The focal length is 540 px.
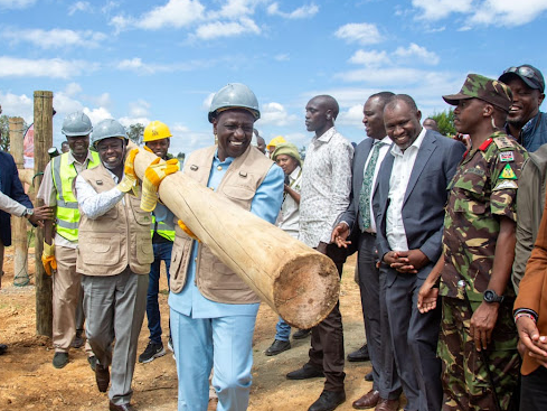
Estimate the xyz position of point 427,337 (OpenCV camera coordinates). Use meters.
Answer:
(0.98, 0.85, 3.55)

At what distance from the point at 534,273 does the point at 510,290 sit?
0.54 meters

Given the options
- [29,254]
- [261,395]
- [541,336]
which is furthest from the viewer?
[29,254]

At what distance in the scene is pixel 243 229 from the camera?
213 centimetres

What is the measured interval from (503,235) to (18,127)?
9.13 metres

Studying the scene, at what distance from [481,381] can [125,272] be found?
9.00 ft

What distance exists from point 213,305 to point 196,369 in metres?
0.43

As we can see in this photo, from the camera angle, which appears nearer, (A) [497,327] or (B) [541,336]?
(B) [541,336]

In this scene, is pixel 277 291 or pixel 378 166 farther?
pixel 378 166

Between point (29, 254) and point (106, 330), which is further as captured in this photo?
point (29, 254)

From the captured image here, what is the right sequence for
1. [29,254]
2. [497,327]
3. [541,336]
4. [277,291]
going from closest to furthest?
[277,291], [541,336], [497,327], [29,254]

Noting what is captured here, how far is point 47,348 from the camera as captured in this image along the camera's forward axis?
5.78 meters

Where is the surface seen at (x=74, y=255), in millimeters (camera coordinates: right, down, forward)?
(-1945, 492, 5196)

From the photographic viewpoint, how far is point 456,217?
319 cm

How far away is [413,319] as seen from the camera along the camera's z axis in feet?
11.8

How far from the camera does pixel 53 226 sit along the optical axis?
5393 mm

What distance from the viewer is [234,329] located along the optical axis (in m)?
3.18

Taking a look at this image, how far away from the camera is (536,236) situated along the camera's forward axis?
106 inches

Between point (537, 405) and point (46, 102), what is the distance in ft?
17.4

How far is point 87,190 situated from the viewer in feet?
14.3

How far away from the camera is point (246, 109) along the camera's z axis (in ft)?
10.7

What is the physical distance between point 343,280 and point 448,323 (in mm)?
5678

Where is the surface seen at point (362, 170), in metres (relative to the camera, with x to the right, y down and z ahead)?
(0.72, -0.28, 4.44)
